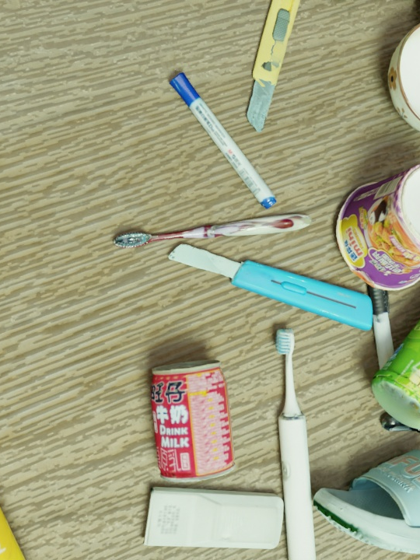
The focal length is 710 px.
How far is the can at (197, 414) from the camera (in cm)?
61.5
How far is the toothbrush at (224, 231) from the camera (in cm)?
65.4
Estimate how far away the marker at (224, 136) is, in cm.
66.1
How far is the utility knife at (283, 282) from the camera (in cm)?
67.0
